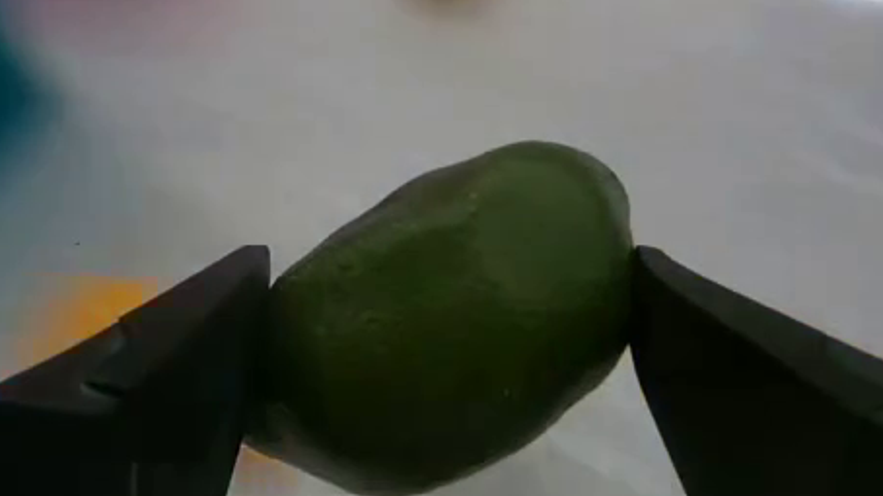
The horizontal offset in the image from the tool tip to the dark green oval fruit at (450, 312) is three millimetres left.
As far as I can tell, the dark green oval fruit at (450, 312) is eighty-six millimetres from the camera.
